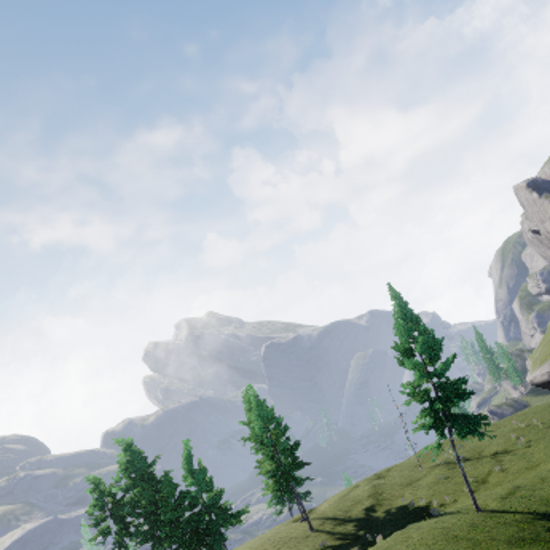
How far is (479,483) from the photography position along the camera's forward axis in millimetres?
37751

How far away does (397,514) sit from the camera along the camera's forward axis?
128 feet

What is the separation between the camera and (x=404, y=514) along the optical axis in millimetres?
38393

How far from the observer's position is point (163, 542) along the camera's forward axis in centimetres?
3845

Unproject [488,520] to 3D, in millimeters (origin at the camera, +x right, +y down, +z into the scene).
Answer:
(12686, 14661, 28432)

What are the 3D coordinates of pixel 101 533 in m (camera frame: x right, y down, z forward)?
(-15.00, 22.68, 44.03)

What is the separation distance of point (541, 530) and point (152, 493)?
30234mm

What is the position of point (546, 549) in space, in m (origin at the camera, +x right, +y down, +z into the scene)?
(13.87, 14.10, 24.21)

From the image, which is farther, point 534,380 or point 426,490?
point 534,380

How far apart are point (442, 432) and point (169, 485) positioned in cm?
2185

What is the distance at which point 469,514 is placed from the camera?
30.3 metres

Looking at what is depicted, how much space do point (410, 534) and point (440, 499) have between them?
9.09 m

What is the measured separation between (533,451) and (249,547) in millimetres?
26969

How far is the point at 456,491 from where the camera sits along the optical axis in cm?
3798

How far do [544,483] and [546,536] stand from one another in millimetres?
7173

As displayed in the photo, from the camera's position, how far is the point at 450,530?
28.5 metres

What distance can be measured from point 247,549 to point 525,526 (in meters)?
28.3

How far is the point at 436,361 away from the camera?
1252 inches

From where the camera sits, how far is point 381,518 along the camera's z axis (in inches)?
1561
